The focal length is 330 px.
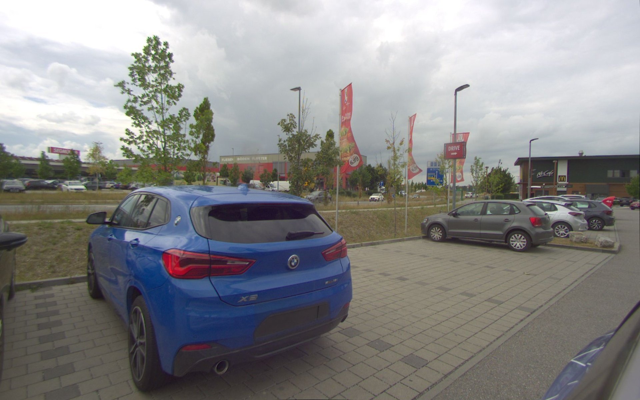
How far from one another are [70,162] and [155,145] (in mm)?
50783

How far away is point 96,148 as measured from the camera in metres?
32.8

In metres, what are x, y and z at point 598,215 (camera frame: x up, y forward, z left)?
(-0.87, 15.83, -13.54)

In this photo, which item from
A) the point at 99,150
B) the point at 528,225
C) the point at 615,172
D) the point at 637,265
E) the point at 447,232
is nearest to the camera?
the point at 637,265

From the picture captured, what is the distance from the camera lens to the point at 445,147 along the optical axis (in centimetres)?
1417

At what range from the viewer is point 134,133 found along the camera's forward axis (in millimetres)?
10196

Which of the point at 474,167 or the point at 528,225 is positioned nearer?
the point at 528,225

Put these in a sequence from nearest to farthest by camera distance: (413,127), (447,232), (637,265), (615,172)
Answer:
(637,265) < (447,232) < (413,127) < (615,172)

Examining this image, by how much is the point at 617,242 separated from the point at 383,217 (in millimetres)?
13624

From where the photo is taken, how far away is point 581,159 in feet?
224

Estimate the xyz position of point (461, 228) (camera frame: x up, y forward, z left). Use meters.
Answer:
(-0.99, 10.65, -4.68)

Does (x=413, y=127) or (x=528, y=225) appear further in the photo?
(x=413, y=127)

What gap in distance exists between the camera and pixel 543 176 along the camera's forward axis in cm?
7147

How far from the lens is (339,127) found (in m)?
16.3

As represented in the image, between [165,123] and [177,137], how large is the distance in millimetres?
842

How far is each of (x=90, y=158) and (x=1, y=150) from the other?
350 inches

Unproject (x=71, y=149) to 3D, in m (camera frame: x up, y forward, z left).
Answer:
(6.67, 48.81, 36.08)

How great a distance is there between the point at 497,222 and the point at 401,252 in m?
3.43

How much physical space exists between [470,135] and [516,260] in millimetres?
20928

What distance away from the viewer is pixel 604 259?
816cm

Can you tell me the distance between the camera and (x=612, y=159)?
216 feet

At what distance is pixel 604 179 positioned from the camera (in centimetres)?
6659

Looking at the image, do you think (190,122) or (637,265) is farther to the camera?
(190,122)
